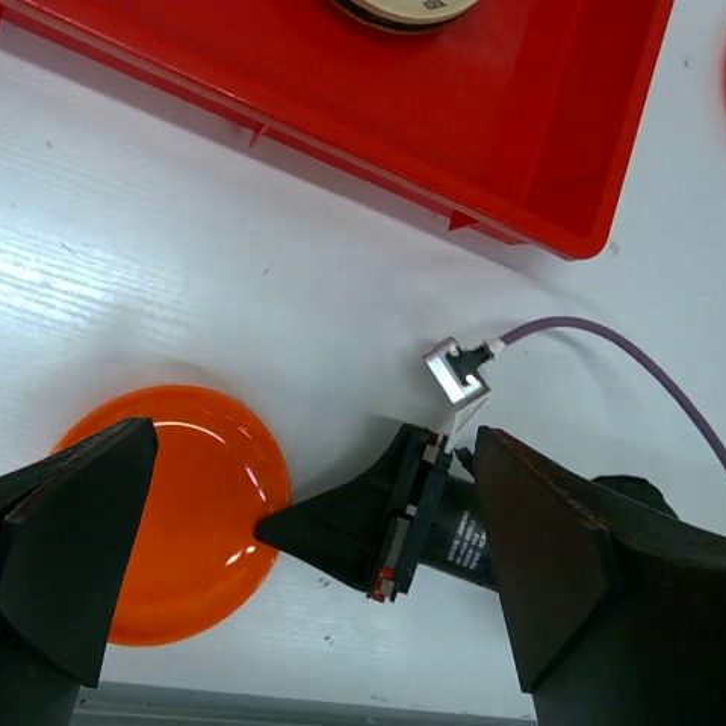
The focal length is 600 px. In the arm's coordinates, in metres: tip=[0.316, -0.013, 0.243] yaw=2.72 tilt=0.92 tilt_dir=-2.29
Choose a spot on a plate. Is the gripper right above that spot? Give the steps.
Plate: pixel (198, 563)
Where the gripper would land: (194, 389)
Gap right in the picture ≈ 0.005 m
Gap up in the picture ≈ -0.109 m
Picture right, in the arm's axes = (cos(yaw), sin(yaw)) = (cos(2.72), sin(2.72)) = (-0.912, 0.409)
Picture up, in the arm's axes = (-sin(yaw), cos(yaw)) = (-0.409, -0.912)
Move = gap right * picture right + gap up * picture up = 0.005 * (-0.912, 0.409) + (-0.109) * (-0.409, -0.912) = (0.040, 0.101) m
Target = tip + move = (0.316, -0.013) + (0.040, 0.101) = (0.356, 0.088) m
Distance to move = sqrt(0.040^2 + 0.101^2) = 0.109 m
Lined up (within 0.02 m)? 0.109 >= 0.02, so no
